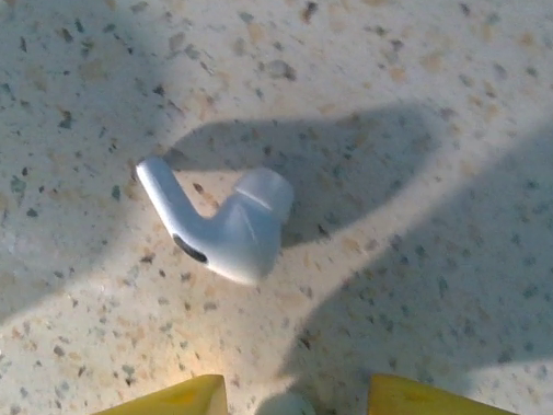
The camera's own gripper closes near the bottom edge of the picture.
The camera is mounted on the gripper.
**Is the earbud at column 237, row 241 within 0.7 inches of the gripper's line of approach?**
Nope.

